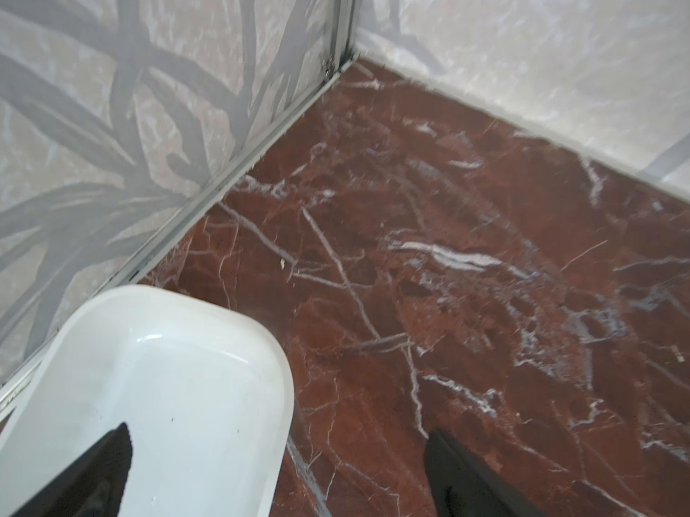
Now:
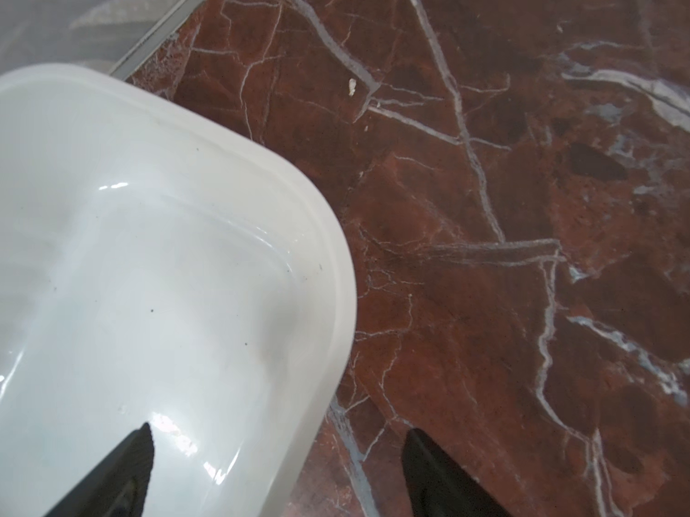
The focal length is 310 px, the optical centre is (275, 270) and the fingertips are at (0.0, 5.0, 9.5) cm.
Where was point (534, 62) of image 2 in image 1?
[374, 242]
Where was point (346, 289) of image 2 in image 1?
[288, 381]
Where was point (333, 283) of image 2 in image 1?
[280, 375]
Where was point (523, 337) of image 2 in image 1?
[403, 393]
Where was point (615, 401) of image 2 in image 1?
[460, 422]
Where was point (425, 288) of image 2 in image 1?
[342, 373]
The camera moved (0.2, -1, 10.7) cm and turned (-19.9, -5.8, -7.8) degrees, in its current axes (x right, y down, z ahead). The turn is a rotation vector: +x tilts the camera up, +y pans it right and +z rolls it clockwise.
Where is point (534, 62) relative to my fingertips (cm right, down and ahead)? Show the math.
Same point in image 1: (374, 242)
Lens distortion: small
With the camera's turn undone = (374, 242) rotated by (19.9, 5.8, 7.8) degrees = (433, 140)
Disparity in x = 433 - 534 = -101 px
Pixels from centre = 433 - 275 = 158 px
Depth = (focal length * move right - pixels from centre * move ahead) / disparity = (310 * 0.2 - 158 * 10.7) / (-101) = (62 - 1690.6) / (-101) = -1628.6 / (-101) = 16.1 cm
Right of the camera ≈ 13.5 cm
Down from the camera ≈ -10.1 cm
Offset = (right, down, depth) - fingertips = (13.5, -10.1, 16.1) - (0.0, 5.0, 9.5) = (13.5, -15.1, 6.6) cm
Between the fingers? no
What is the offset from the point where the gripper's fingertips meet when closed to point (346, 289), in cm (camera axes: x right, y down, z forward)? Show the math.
Same point in image 1: (288, 381)
Lens distortion: small
With the camera's turn undone = (288, 381) rotated by (19.9, 5.8, 7.8) degrees = (311, 272)
Disparity in x = 311 - 346 = -35 px
Pixels from centre = 311 - 275 = 36 px
Depth = (focal length * move right - pixels from centre * move ahead) / disparity = (310 * 0.2 - 36 * 10.7) / (-35) = (62 - 385.2) / (-35) = -323.2 / (-35) = 9.2 cm
Right of the camera = (x - centre x) * depth / focal length = (346 - 275) * 9.2 / 310 = 2.1 cm
Down from the camera = (y - centre y) * depth / focal length = (289 - 270) * 9.2 / 310 = 0.6 cm
Offset = (right, down, depth) - fingertips = (2.1, 0.6, 9.2) - (0.0, 5.0, 9.5) = (2.1, -4.4, -0.3) cm
Between the fingers? no
